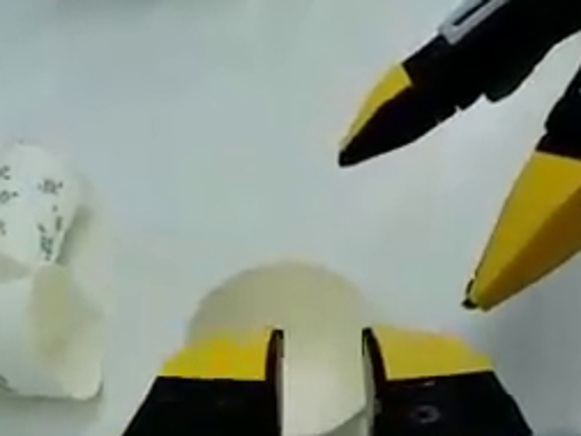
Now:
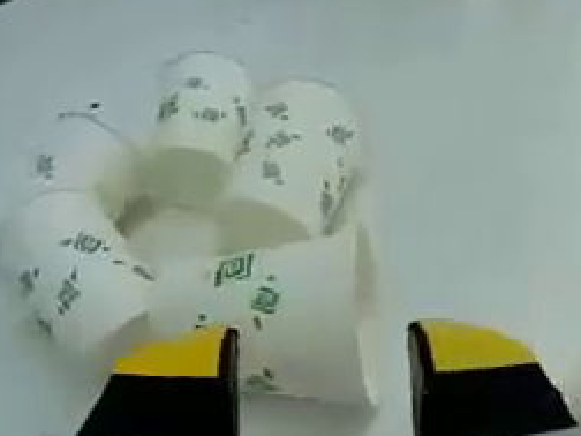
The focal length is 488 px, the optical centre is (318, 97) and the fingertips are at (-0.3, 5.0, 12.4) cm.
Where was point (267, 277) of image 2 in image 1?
out of view
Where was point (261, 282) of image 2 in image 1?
out of view
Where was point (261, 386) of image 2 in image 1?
[3, 389]
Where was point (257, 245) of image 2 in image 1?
out of view
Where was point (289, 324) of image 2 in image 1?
[0, 341]
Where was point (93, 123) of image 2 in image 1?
out of view
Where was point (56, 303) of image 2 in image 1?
out of view
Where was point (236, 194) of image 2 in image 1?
out of view
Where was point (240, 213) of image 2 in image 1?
out of view
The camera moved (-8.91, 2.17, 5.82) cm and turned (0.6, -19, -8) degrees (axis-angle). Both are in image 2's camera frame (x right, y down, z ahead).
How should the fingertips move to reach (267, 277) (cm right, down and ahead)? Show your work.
Match in image 1: out of view, so can't triangulate
Estimated depth ≈ 16.7 cm
Right of the camera ≈ -1.8 cm
Down from the camera ≈ 6.5 cm
Offset = (right, down, depth) - fingertips = (-1.8, 6.5, 16.7) - (-0.3, 5.0, 12.4) = (-1.5, 1.5, 4.3) cm
Between the fingers? no
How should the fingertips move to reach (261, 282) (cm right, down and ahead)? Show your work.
Match in image 1: out of view, so can't triangulate
Estimated depth ≈ 16.5 cm
Right of the camera ≈ -2.0 cm
Down from the camera ≈ 6.6 cm
Offset = (right, down, depth) - fingertips = (-2.0, 6.6, 16.5) - (-0.3, 5.0, 12.4) = (-1.7, 1.6, 4.1) cm
Between the fingers? no
